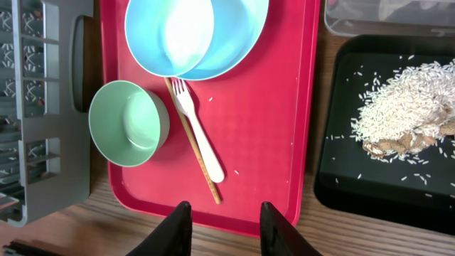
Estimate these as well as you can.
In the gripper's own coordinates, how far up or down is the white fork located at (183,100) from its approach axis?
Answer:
2.8 centimetres down
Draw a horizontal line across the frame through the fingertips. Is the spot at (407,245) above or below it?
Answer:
below
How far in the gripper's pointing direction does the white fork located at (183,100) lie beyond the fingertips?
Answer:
23.5 centimetres
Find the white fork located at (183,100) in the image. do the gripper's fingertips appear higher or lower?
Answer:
lower
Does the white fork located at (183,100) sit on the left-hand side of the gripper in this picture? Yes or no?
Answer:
yes
